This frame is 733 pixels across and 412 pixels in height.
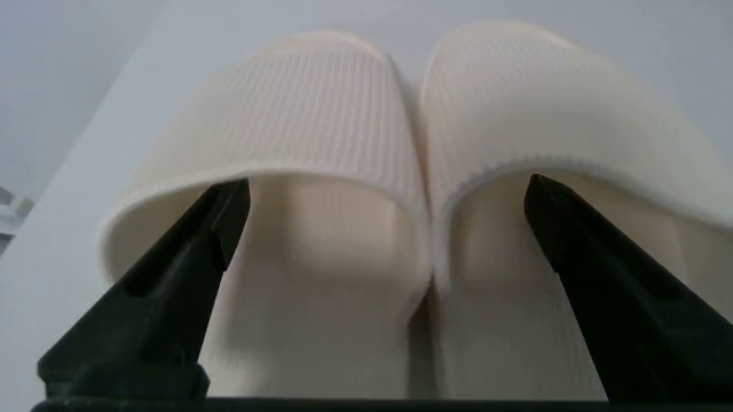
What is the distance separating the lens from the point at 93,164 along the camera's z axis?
0.20m

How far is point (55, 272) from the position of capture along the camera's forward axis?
0.581 feet

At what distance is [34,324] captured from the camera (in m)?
0.16

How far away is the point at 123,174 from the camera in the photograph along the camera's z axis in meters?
0.20

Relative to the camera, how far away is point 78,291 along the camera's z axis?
17.1 centimetres

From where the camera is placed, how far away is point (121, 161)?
20.3 cm

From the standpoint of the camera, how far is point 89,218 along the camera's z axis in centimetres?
18.9
